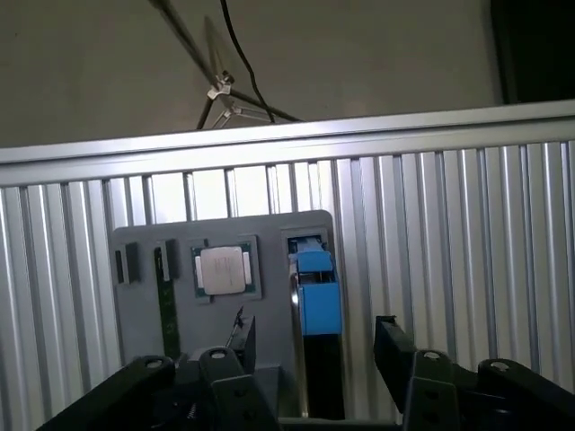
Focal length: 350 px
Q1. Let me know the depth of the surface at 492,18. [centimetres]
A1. 111.3

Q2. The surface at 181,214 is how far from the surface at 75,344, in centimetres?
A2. 16.4

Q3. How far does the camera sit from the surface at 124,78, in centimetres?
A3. 111.9

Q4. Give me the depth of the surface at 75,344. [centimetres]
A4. 33.9

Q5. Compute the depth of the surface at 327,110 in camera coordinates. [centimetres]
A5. 111.0

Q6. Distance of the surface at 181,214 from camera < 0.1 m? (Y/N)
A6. N

